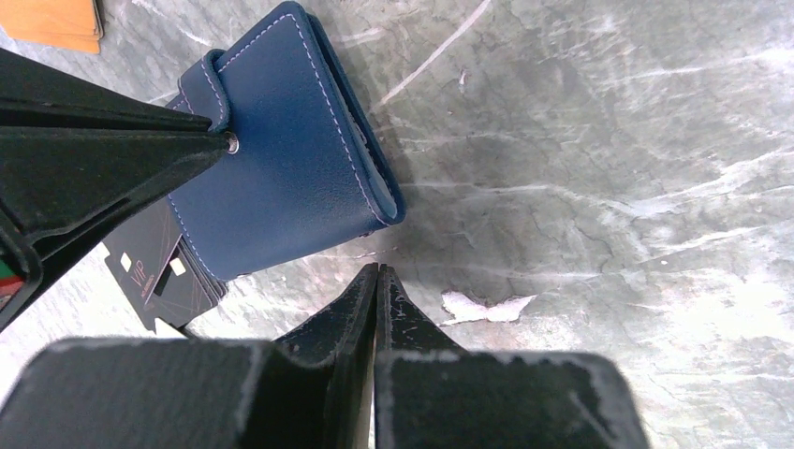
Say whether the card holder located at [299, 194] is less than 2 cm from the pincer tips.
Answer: no
